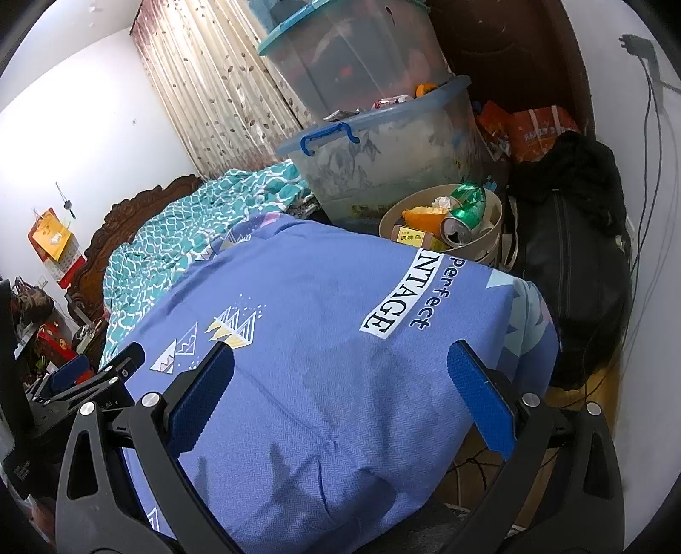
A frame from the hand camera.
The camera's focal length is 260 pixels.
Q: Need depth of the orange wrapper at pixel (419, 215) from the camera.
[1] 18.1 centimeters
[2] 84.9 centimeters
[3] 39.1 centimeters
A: [3] 39.1 centimeters
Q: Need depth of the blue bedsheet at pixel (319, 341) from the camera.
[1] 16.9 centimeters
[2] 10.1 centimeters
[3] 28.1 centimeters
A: [3] 28.1 centimeters
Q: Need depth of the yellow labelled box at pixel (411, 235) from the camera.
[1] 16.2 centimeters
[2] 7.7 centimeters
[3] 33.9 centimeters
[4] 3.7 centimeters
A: [3] 33.9 centimeters
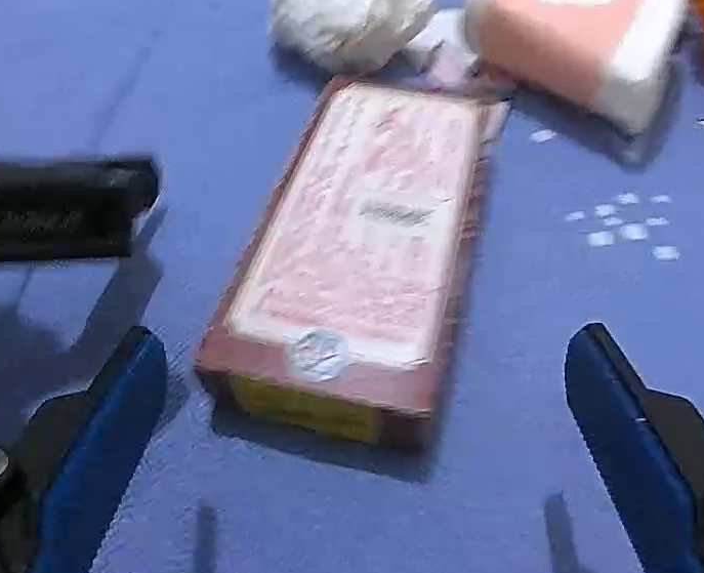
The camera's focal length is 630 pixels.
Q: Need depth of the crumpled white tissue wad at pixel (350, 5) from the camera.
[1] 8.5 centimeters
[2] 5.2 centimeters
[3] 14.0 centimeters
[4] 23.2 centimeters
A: [4] 23.2 centimeters
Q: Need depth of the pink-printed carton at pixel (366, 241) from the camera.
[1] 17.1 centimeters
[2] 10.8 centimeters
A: [1] 17.1 centimeters
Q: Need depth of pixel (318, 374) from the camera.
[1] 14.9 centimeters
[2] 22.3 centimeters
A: [1] 14.9 centimeters
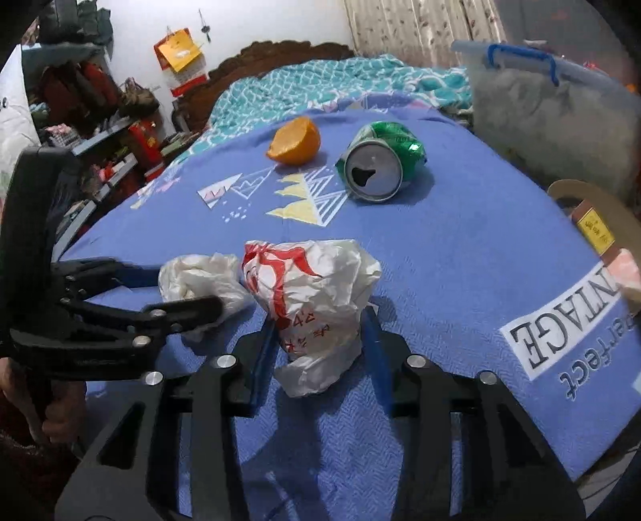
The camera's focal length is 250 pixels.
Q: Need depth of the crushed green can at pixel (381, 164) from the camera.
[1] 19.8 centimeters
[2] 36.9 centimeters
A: [1] 19.8 centimeters
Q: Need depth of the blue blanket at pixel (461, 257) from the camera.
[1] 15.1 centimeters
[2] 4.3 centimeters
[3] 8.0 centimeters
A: [1] 15.1 centimeters
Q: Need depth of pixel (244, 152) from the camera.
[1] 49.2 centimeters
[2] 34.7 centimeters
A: [1] 49.2 centimeters
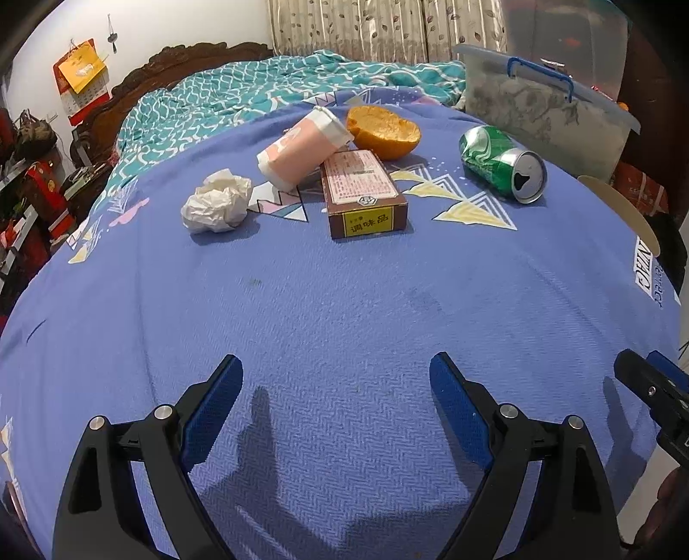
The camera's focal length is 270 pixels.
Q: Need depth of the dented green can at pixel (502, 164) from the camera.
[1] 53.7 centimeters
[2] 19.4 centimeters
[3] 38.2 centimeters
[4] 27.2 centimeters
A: [2] 19.4 centimeters
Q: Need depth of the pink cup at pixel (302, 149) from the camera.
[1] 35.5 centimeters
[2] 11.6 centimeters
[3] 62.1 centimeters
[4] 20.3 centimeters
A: [4] 20.3 centimeters
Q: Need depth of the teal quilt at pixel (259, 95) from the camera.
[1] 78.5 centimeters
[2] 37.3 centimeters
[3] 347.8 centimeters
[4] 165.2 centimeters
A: [1] 78.5 centimeters
